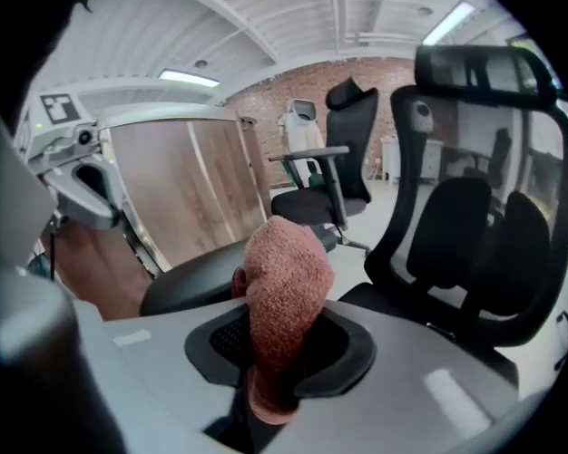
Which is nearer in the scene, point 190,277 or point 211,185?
point 190,277

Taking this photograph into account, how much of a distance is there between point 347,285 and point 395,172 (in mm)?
2328

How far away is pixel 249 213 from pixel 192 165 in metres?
0.448

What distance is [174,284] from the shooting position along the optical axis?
0.107 m

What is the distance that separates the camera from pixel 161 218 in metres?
0.392

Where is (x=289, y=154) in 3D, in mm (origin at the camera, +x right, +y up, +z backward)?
(19, 240, -421)

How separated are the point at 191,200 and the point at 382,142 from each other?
2964 mm

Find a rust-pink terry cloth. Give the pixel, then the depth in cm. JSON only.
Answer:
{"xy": [285, 284], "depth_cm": 6.6}

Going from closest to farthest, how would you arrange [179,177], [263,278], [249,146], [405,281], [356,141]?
[263,278] < [405,281] < [179,177] < [356,141] < [249,146]

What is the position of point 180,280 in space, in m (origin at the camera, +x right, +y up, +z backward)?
(-0.105, -0.054, -0.113)

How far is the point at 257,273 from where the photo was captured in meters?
0.076

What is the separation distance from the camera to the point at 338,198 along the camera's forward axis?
534mm

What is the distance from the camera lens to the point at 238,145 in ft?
2.428

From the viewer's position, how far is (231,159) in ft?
2.312

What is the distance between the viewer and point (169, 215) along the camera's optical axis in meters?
0.418

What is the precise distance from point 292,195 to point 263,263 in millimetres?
883

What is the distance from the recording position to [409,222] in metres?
0.223

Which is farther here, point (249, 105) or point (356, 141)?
point (249, 105)
